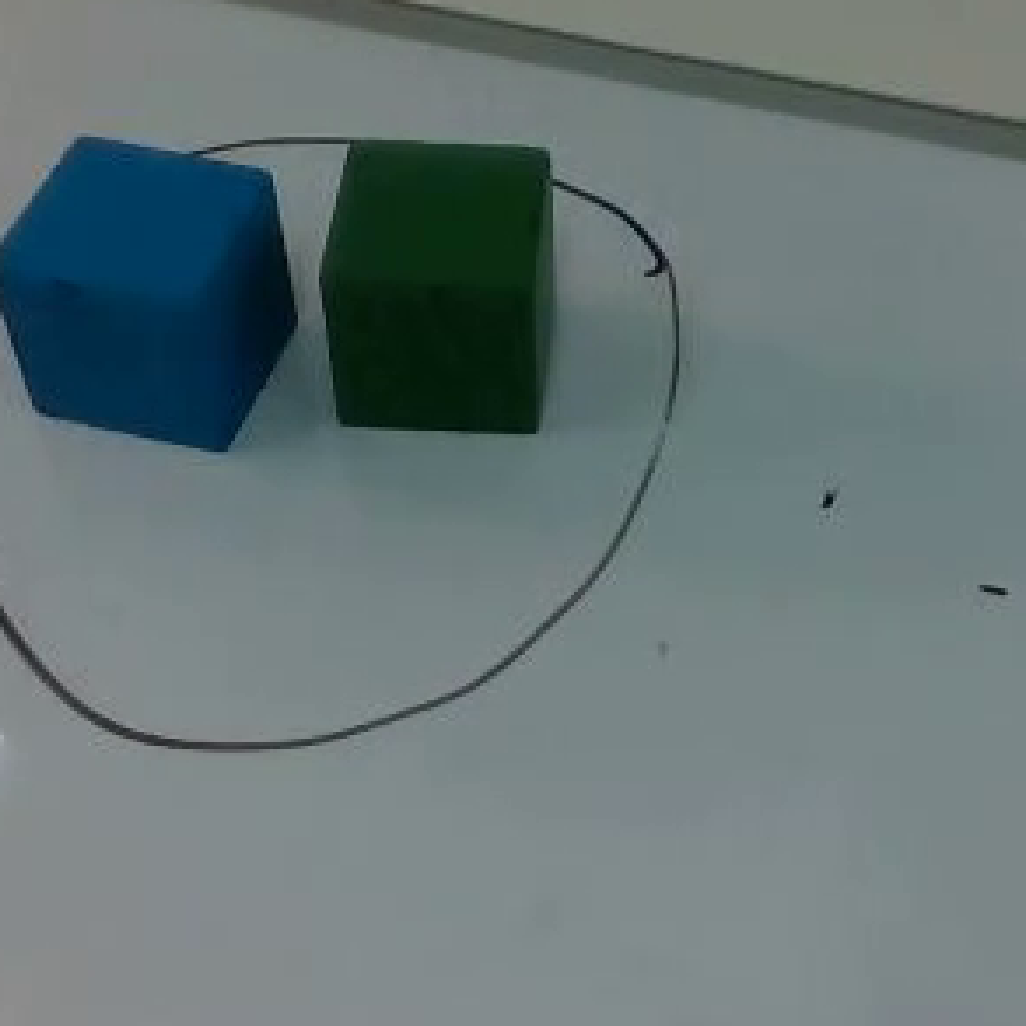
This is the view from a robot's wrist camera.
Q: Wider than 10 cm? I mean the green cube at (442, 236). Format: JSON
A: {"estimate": false}
